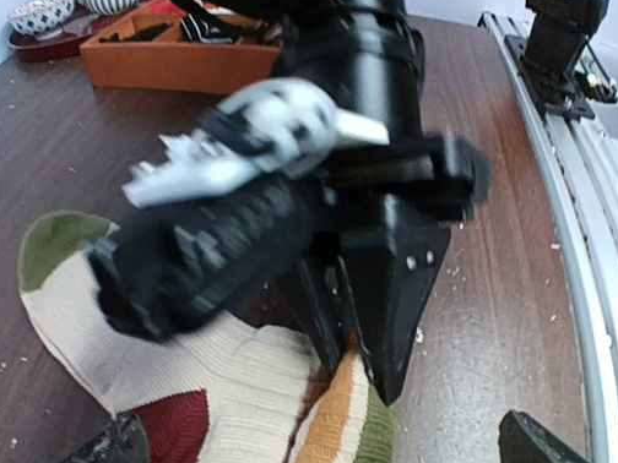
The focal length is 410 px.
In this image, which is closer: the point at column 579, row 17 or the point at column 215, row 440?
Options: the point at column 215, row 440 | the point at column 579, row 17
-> the point at column 215, row 440
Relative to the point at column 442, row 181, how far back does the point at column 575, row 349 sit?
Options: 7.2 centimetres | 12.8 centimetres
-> 7.2 centimetres
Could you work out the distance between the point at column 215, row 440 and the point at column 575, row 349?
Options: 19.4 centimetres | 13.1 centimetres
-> 19.4 centimetres
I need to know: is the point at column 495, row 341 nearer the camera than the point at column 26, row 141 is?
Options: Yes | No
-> Yes
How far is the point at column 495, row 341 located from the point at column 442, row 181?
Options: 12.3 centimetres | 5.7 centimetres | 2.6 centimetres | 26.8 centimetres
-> 12.3 centimetres
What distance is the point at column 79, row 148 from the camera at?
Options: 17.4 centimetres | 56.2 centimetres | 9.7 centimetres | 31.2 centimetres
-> 31.2 centimetres
